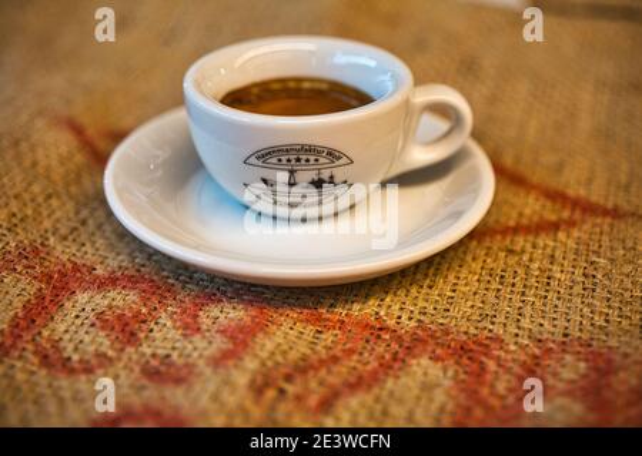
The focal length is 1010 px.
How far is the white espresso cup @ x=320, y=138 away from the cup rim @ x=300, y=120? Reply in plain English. ~0.8 centimeters
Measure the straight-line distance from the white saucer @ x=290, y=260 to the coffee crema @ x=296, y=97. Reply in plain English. Close to 6.4 centimeters.
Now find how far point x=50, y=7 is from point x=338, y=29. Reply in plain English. Best guess: 12.8 centimeters.
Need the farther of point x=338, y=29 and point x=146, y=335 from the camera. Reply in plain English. It would be point x=338, y=29.
